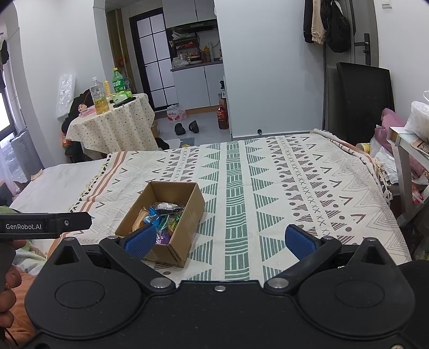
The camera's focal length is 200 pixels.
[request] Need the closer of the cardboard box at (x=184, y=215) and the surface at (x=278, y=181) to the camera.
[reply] the cardboard box at (x=184, y=215)
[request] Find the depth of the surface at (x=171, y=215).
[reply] Approximately 20.5 inches.
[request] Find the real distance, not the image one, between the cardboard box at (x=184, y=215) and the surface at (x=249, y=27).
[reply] Approximately 65.3 inches.
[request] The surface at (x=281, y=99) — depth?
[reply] The depth is 67.6 inches.
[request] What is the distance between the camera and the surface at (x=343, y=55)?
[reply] 43.4 inches.
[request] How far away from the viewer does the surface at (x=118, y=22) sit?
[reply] 95.8 inches from the camera.
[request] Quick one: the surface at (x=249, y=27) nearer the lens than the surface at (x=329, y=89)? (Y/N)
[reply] N
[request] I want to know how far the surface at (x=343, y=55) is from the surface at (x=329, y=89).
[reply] Looks like 27.6 inches.
